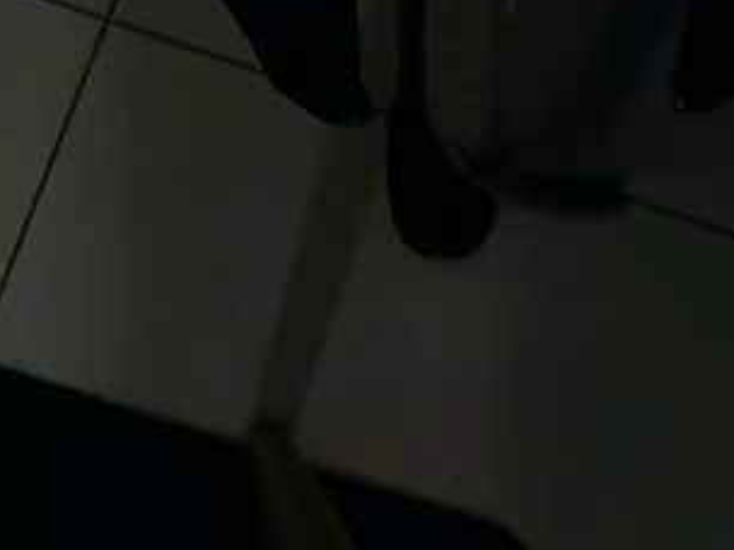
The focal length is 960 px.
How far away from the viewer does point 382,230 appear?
0.641 m

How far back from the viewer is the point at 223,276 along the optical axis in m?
0.641

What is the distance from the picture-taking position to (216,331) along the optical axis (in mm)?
640

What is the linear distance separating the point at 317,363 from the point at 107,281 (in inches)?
5.76

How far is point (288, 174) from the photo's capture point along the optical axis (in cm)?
64.3

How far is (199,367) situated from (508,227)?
222 mm

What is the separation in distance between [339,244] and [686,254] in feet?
0.769

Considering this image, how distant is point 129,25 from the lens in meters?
0.649

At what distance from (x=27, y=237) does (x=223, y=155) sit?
137mm

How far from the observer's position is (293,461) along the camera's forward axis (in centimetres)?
54.8

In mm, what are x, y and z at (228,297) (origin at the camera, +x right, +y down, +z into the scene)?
(-89, 14, 641)

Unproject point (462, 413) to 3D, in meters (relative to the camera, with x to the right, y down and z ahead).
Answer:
(0.064, 0.091, 0.639)

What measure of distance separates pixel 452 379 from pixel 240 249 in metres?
0.164

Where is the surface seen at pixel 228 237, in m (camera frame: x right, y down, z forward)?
(-0.090, -0.025, 0.642)

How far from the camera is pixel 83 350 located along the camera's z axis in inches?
25.21

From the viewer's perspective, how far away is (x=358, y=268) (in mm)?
641

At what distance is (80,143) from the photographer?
64.5cm

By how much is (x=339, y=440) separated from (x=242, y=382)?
0.240 ft
